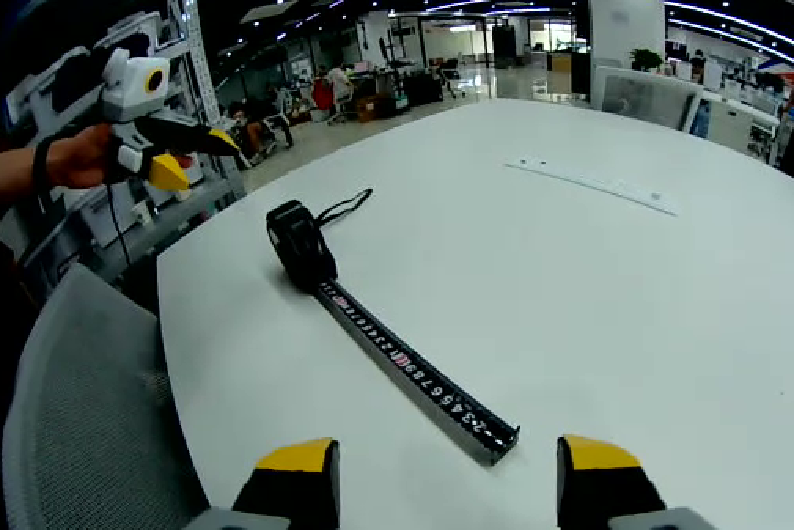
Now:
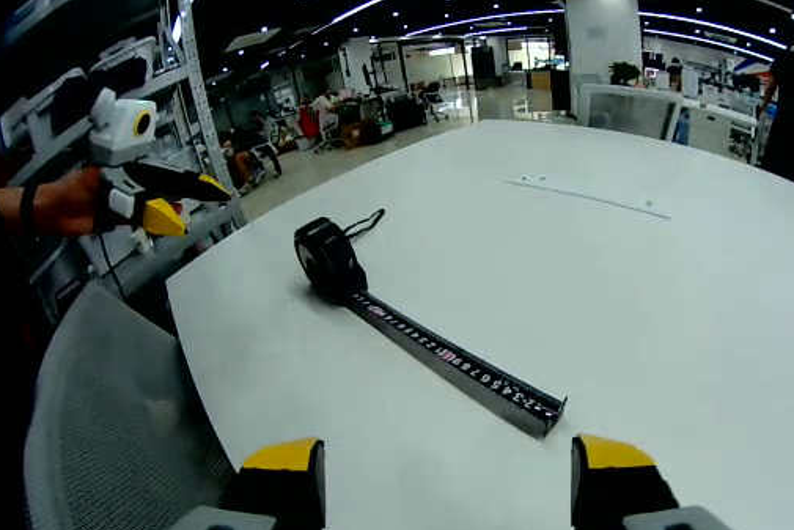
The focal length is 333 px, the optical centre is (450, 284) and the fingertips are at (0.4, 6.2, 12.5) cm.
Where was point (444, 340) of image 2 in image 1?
[402, 341]
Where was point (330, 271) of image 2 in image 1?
[298, 258]
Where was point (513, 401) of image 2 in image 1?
[463, 422]
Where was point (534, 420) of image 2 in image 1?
[482, 445]
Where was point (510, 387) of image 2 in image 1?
[461, 405]
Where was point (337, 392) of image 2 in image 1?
[292, 387]
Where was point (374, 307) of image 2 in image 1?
[339, 298]
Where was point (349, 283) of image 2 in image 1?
[318, 271]
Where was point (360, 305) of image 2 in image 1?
[326, 295]
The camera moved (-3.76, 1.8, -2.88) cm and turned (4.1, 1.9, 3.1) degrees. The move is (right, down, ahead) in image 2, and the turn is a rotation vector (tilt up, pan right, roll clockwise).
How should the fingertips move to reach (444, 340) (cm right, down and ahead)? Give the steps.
In image 1: (402, 341)
Lens distortion: small
Corrected for the turn = (402, 341) rotated by (-4.1, -1.9, -3.1) degrees = (394, 369)
Shift in x = 394 - 444 = -50 px
Pixels from centre = 394 - 450 = -56 px
Depth = (focal length * move right - pixels from centre * move ahead) / shift = (333 * (-3.76) - (-56) * (-2.88)) / (-50) = (-1252.08 - 161.28) / (-50) = -1413.36 / (-50) = 28.3 cm
Right of the camera = (x - centre x) * depth / focal length = (444 - 450) * 28.3 / 333 = -0.5 cm
Down from the camera = (y - centre y) * depth / focal length = (340 - 284) * 28.3 / 333 = 4.8 cm
From the fingertips = (right, down, depth) - fingertips = (-0.5, 4.8, 28.3) - (0.4, 6.2, 12.5) = (-0.9, -1.4, 15.8) cm
Would the fingertips close on that exact spot? no
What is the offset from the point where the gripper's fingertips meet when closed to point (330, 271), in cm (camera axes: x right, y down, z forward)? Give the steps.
In image 1: (298, 258)
Lens distortion: too large to triangulate
Depth by eye ≈ 34.0 cm
Right of the camera ≈ -12.8 cm
Down from the camera ≈ -1.5 cm
From the fingertips = (right, down, depth) - fingertips = (-12.8, -1.5, 34.0) - (0.4, 6.2, 12.5) = (-13.2, -7.7, 21.5) cm
Would the fingertips close on that exact spot? no
